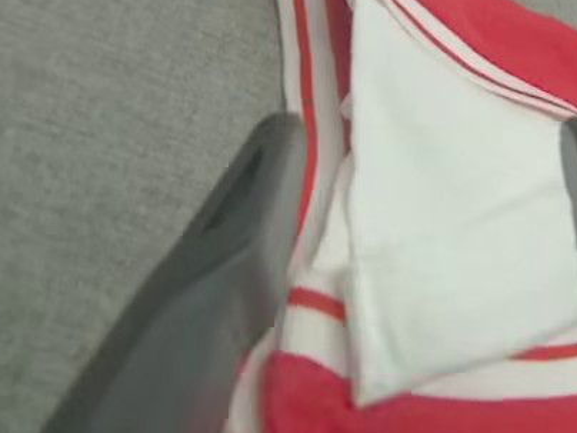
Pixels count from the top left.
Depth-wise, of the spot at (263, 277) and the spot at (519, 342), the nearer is the spot at (263, 277).
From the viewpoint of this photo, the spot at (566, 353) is 19 cm away.
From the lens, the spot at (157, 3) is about 18 cm away.
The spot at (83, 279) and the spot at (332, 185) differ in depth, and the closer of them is the spot at (83, 279).
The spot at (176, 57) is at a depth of 18 cm.
